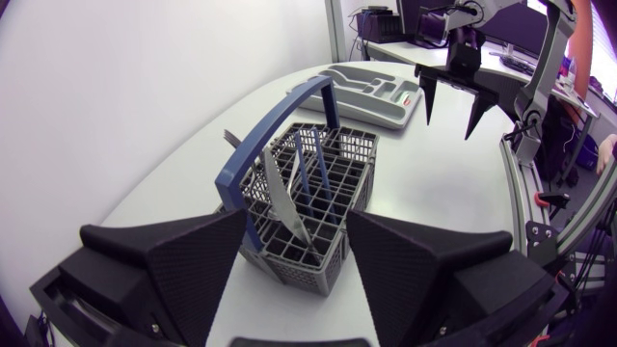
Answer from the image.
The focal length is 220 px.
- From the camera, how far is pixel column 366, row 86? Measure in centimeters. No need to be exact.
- 62 cm.
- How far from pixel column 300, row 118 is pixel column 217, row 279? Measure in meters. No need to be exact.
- 0.57 m.
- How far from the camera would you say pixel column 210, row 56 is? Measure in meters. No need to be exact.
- 0.66 m.
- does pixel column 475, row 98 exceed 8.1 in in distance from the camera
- Yes.
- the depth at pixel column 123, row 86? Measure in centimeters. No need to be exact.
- 43 cm.
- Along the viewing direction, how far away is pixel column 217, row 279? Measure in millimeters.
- 73 mm.
